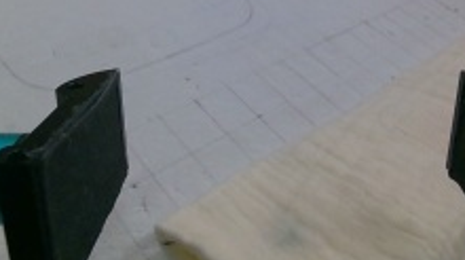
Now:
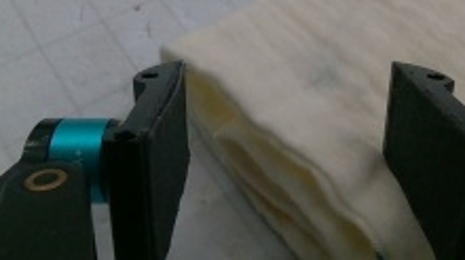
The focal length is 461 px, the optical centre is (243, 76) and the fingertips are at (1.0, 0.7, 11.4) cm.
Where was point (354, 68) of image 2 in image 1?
[310, 228]
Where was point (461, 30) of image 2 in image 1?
[393, 190]
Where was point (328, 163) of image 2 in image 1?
out of view
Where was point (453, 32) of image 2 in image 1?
[387, 192]
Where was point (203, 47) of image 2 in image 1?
[188, 222]
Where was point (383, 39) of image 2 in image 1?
[332, 201]
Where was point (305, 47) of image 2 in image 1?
[271, 214]
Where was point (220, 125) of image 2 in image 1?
out of view
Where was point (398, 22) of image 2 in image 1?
[343, 186]
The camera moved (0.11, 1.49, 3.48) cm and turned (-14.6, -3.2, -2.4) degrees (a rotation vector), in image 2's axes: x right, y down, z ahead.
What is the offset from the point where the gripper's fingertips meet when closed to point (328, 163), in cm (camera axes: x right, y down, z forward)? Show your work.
In image 1: out of view, so can't triangulate
Depth ≈ 8.8 cm
Right of the camera = (x - centre x) × depth / focal length = (328 - 243) × 8.8 / 461 = 1.6 cm
Down from the camera = (y - centre y) × depth / focal length = (163 - 76) × 8.8 / 461 = 1.7 cm
From the fingertips = (right, down, depth) - fingertips = (1.6, 1.7, 8.8) - (1.0, 0.7, 11.4) = (0.6, 1.0, -2.6) cm
Between the fingers? maybe
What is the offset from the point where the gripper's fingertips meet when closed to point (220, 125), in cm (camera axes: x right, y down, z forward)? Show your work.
In image 1: out of view, so can't triangulate
Depth ≈ 10.5 cm
Right of the camera = (x - centre x) × depth / focal length = (220 - 243) × 10.5 / 461 = -0.5 cm
Down from the camera = (y - centre y) × depth / focal length = (125 - 76) × 10.5 / 461 = 1.1 cm
From the fingertips = (right, down, depth) - fingertips = (-0.5, 1.1, 10.5) - (1.0, 0.7, 11.4) = (-1.5, 0.4, -0.9) cm
Between the fingers? yes
